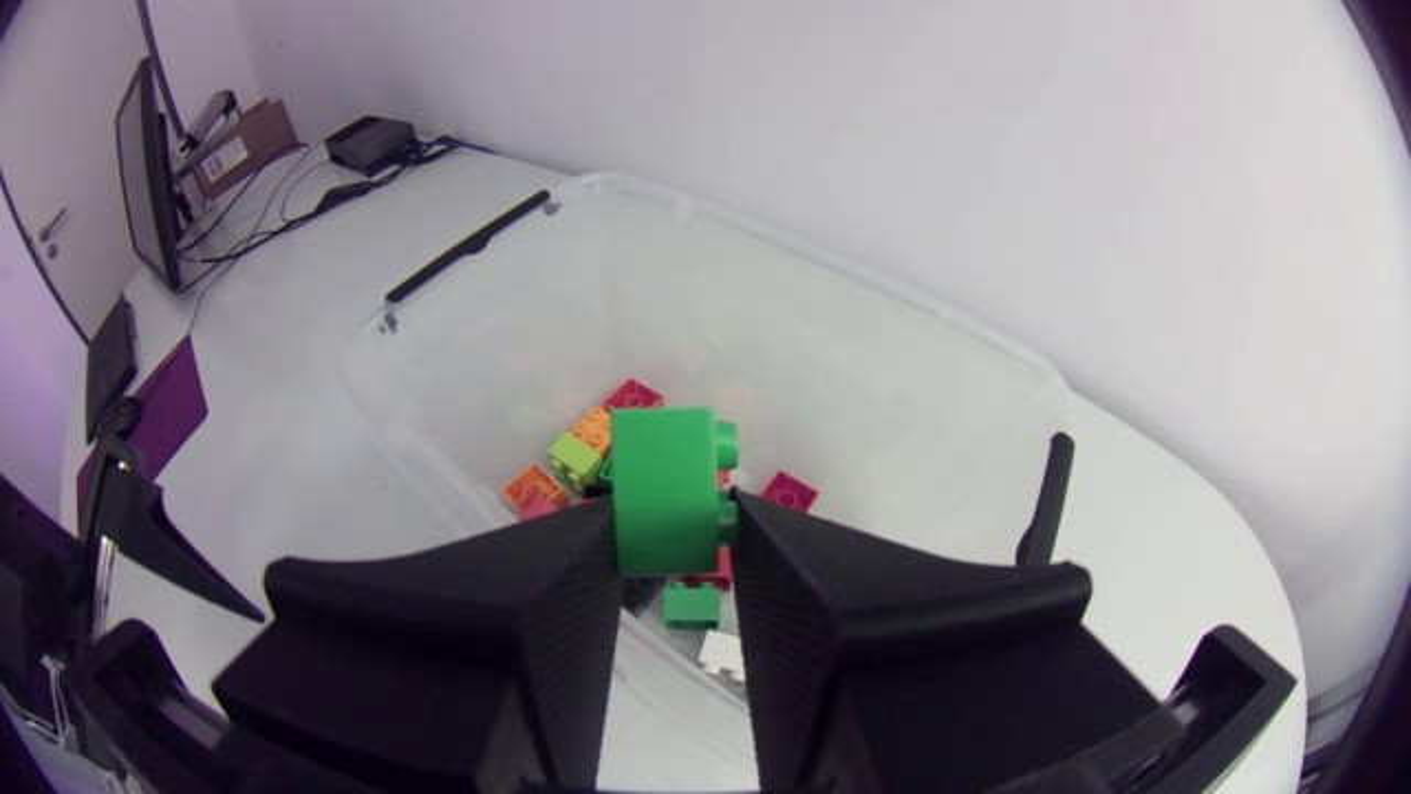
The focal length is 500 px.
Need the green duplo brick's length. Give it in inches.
1.3 in
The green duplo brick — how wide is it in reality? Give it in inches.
0.8 in
